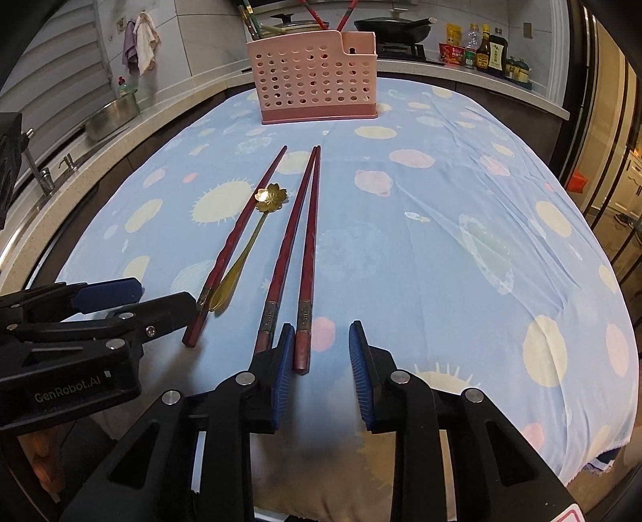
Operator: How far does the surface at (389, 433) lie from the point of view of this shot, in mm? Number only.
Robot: 92
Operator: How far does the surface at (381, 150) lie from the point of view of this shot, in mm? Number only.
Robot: 245
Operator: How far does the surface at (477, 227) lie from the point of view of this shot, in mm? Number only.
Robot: 164
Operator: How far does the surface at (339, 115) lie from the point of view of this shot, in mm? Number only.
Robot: 324
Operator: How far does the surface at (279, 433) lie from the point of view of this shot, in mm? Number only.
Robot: 96
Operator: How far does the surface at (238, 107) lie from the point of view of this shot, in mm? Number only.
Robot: 444
